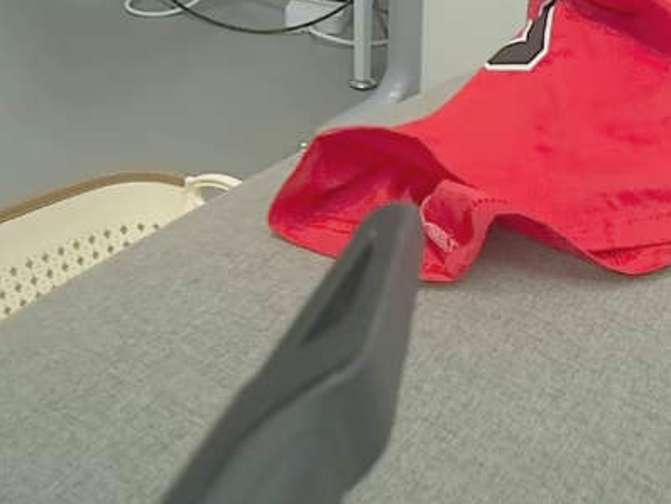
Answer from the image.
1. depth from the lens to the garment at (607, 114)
37.5 centimeters.
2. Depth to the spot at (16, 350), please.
33.4 centimeters.
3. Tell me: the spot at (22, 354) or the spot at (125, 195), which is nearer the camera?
The spot at (22, 354).
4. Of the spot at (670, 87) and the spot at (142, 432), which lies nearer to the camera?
The spot at (142, 432).
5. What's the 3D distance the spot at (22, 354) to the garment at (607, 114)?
25.3 centimeters.
